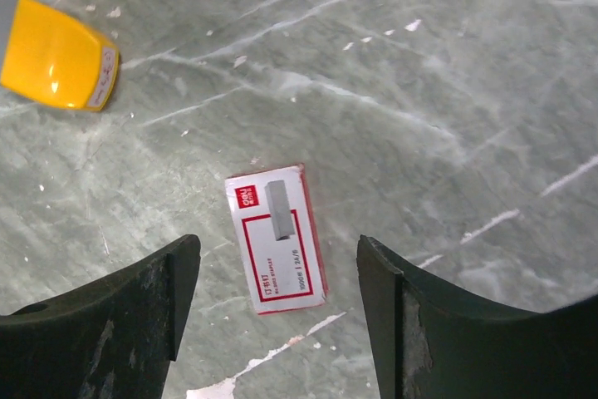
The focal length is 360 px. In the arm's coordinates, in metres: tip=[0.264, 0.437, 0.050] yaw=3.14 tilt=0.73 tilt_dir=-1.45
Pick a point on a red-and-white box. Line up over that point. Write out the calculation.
Red-and-white box: at (268, 195)
Spot straight below the gripper: (285, 230)
Gap right in the picture ≈ -0.008 m
Gap up in the picture ≈ 0.017 m
Picture right, in the arm's axes = (cos(yaw), sin(yaw)) = (cos(3.14), sin(3.14)) = (-1.000, 0.002)
Picture up, in the arm's axes = (-sin(yaw), cos(yaw)) = (-0.002, -1.000)
Move = gap right × picture right + gap up × picture up = -0.008 × (-1.000, 0.002) + 0.017 × (-0.002, -1.000) = (0.008, -0.017) m
Target = tip + move = (0.264, 0.437) + (0.008, -0.017) = (0.272, 0.420) m
Length of the move = √(0.008² + (-0.017)²) = 0.019 m
Lined up to begin with (within 0.02 m)? 0.019 < 0.02, so yes
